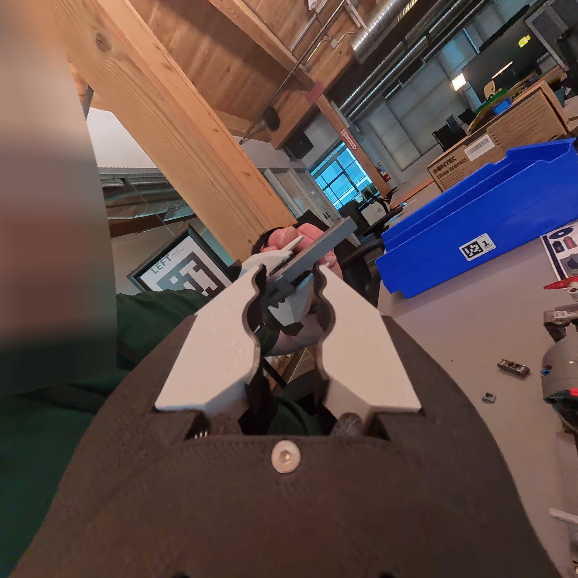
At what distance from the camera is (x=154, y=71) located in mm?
596

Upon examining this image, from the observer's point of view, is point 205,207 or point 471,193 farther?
point 205,207

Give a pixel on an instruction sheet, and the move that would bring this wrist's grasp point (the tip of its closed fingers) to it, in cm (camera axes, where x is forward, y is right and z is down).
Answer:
(560,250), offset (15.6, 34.5, -3.4)

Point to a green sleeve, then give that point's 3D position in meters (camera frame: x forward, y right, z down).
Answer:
[156,328], at (0.363, -0.198, 0.059)

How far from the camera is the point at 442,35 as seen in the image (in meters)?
4.726

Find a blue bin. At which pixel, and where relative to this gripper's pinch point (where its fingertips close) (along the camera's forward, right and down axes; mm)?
(484, 225), offset (217, 298, -82)

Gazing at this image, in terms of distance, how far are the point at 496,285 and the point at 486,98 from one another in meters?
6.769

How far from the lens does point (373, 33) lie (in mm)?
3424

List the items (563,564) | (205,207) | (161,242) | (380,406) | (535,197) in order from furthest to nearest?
(161,242)
(205,207)
(535,197)
(563,564)
(380,406)

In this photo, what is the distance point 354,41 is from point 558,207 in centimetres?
475.7

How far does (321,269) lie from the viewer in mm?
123

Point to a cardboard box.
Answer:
[500, 141]

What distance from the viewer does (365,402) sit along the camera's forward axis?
6.4 centimetres

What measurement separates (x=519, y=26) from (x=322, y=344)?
23.314ft

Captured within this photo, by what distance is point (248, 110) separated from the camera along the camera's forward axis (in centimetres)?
437.2

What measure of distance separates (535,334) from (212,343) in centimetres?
31.0

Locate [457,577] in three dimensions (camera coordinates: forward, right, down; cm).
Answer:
(3.6, 2.5, 4.3)

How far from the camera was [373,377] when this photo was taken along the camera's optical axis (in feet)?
0.230

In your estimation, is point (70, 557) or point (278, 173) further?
point (278, 173)

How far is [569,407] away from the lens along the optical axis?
151mm

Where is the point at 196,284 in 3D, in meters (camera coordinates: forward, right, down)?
(0.765, -0.291, -0.016)
